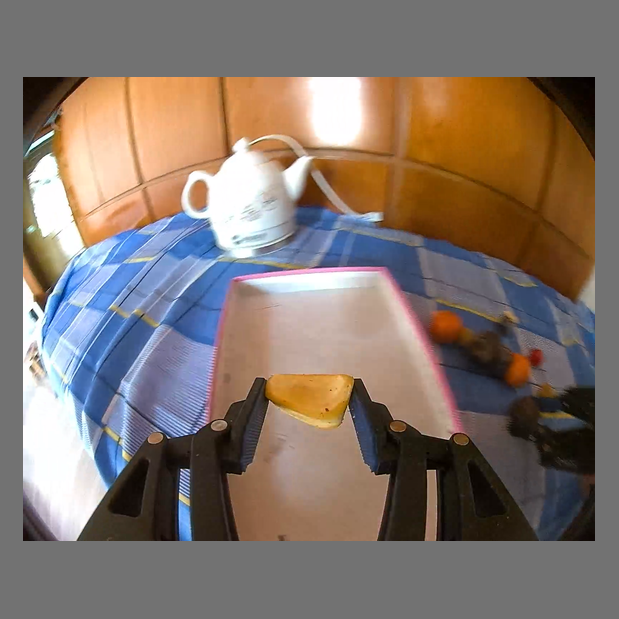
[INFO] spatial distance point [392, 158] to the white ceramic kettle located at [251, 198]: 30.0 centimetres
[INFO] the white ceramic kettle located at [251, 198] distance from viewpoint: 27.8 centimetres
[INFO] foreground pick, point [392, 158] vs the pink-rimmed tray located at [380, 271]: the pink-rimmed tray located at [380, 271]
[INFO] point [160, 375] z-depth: 19.1 centimetres
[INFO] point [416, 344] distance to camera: 19.4 centimetres
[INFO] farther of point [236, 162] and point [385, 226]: point [385, 226]
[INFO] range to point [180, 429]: 15.9 centimetres
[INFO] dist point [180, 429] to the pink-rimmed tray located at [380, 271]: 27.8 centimetres
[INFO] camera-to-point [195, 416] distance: 17.0 centimetres
